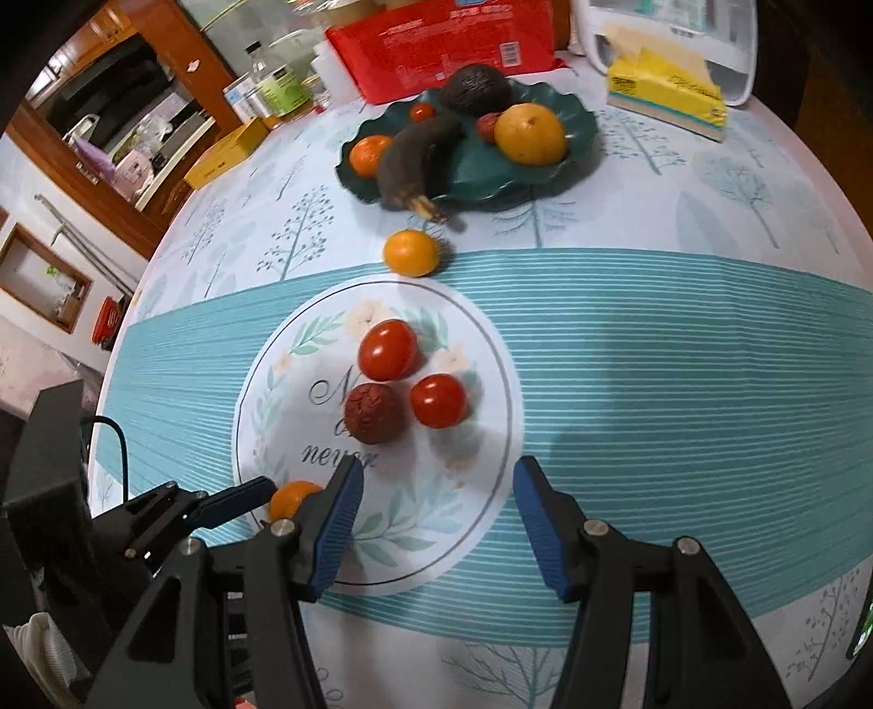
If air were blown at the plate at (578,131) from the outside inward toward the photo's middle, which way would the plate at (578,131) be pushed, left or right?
left
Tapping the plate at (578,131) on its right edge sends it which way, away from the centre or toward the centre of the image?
toward the centre
